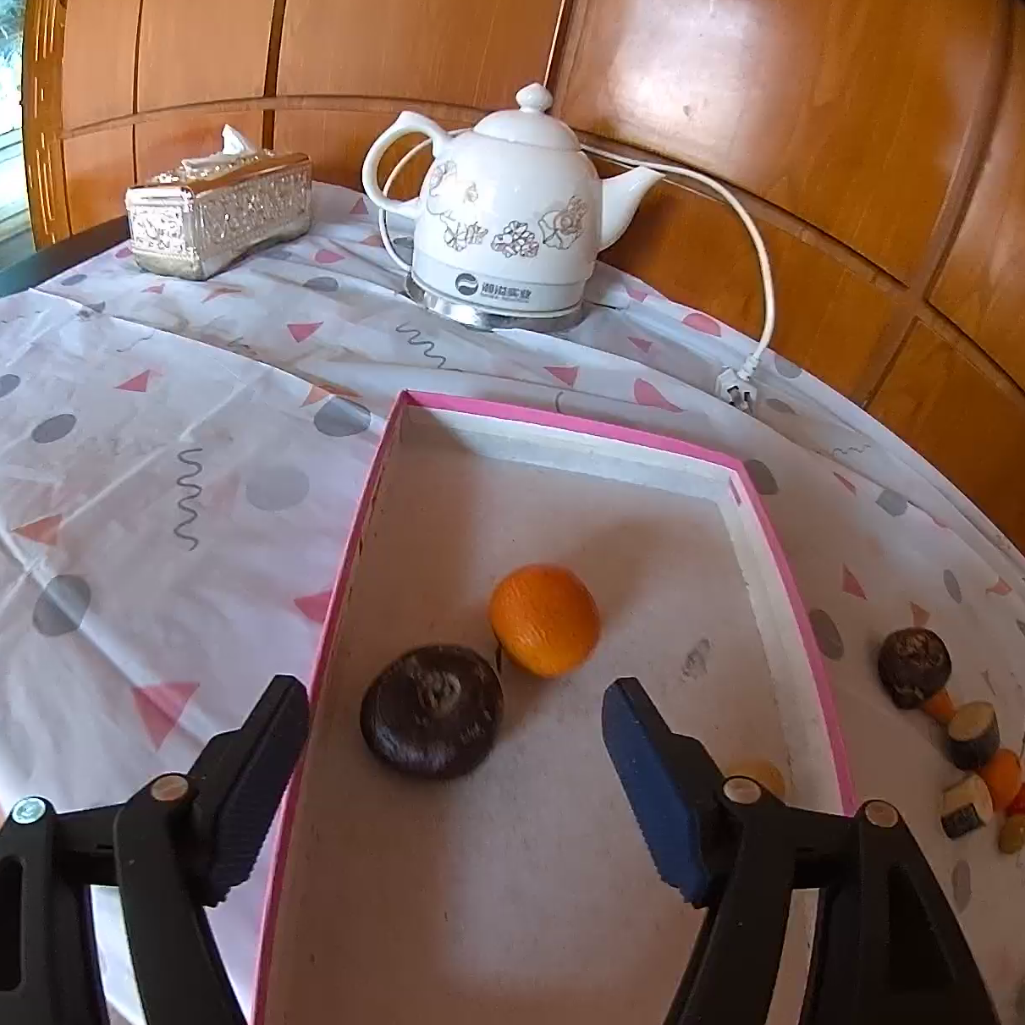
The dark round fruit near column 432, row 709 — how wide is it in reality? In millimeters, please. 40 millimetres
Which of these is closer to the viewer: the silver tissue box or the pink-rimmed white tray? the pink-rimmed white tray
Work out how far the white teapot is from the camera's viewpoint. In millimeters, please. 302 millimetres
